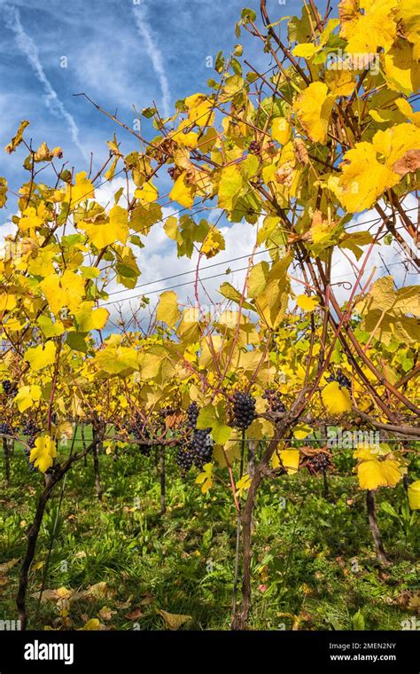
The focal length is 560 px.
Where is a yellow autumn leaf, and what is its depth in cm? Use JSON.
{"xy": [363, 178], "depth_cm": 87.2}
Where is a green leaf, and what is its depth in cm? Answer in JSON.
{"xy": [214, 422], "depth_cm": 134.1}
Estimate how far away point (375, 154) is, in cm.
86.9
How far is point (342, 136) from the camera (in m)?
1.063
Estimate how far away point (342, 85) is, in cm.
98.1
